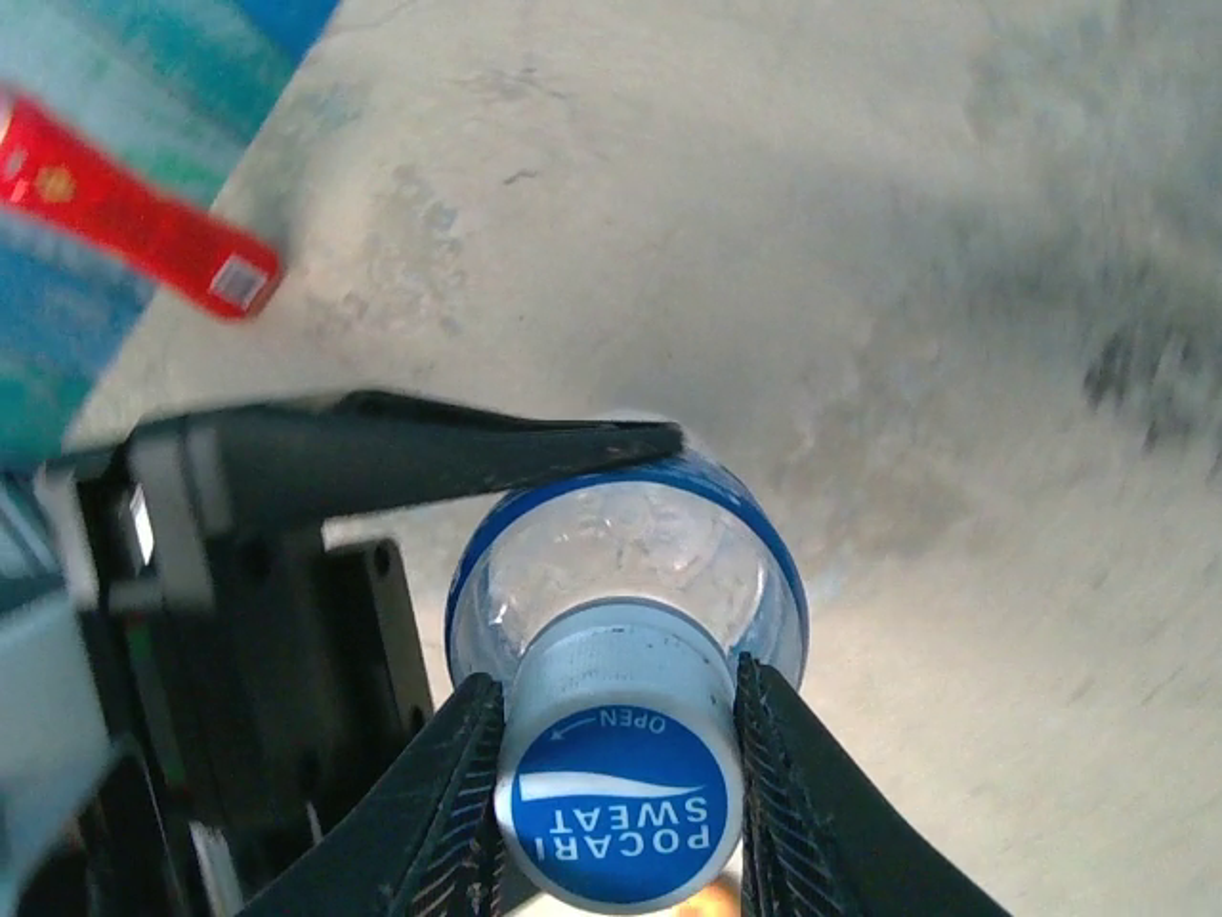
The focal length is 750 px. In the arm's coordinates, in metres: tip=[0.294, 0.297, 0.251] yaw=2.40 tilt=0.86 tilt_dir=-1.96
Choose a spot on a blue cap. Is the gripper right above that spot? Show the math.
Blue cap: at (615, 812)
Where the gripper would land: (850, 695)
Offset right in the image ≈ 0.005 m, after correcting for the viewing angle (in raw pixels, the point is left of the landing spot)
Offset up in the image ≈ -0.009 m
Image right, in the arm's axes = (cos(yaw), sin(yaw)) = (cos(2.40), sin(2.40)) = (-0.737, 0.675)
Image up, in the arm's axes = (-sin(yaw), cos(yaw)) = (-0.675, -0.737)
Move = offset right * image right + offset up * image up = 0.005 * (-0.737, 0.675) + (-0.009) * (-0.675, -0.737) = (0.002, 0.010) m
Target = tip + move = (0.294, 0.297) + (0.002, 0.010) = (0.296, 0.307) m
Length of the move = sqrt(0.002^2 + 0.010^2) = 0.010 m
Lined up (within 0.02 m)? 0.010 < 0.02, so yes
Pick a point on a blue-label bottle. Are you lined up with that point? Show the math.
Blue-label bottle: at (631, 574)
Where the gripper would land: (850, 695)
Offset right in the image ≈ -0.009 m
Offset up in the image ≈ 0.022 m
Image right, in the arm's axes = (cos(yaw), sin(yaw)) = (cos(2.40), sin(2.40)) = (-0.737, 0.675)
Image up, in the arm's axes = (-sin(yaw), cos(yaw)) = (-0.675, -0.737)
Move = offset right * image right + offset up * image up = -0.009 * (-0.737, 0.675) + 0.022 * (-0.675, -0.737) = (-0.008, -0.022) m
Target = tip + move = (0.294, 0.297) + (-0.008, -0.022) = (0.286, 0.275) m
Length of the move = sqrt((-0.008)^2 + (-0.022)^2) = 0.023 m
Lined up (within 0.02 m)? 0.023 >= 0.02, so no
